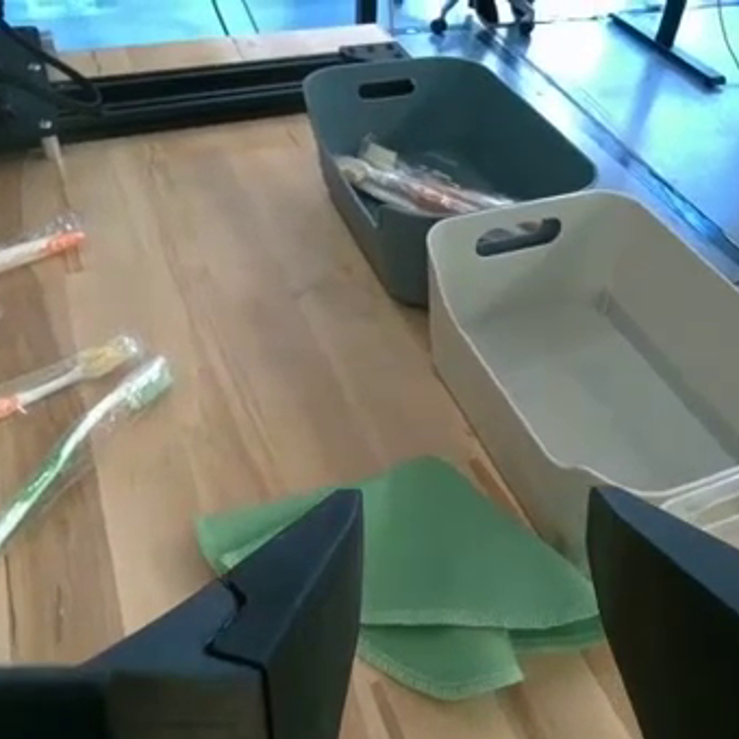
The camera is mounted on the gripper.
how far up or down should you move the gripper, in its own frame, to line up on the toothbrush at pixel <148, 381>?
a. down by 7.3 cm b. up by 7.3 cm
a
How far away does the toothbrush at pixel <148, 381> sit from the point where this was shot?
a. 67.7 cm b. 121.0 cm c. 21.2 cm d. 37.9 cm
d
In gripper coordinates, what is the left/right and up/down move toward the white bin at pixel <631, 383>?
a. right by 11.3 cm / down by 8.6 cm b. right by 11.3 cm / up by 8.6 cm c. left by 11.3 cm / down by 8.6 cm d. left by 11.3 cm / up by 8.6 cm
a
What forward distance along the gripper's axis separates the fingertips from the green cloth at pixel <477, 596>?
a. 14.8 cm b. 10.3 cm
a
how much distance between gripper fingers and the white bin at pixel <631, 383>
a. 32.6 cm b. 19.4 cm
a
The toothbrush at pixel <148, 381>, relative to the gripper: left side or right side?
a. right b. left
b
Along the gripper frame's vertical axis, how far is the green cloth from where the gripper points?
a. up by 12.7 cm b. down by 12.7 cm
b
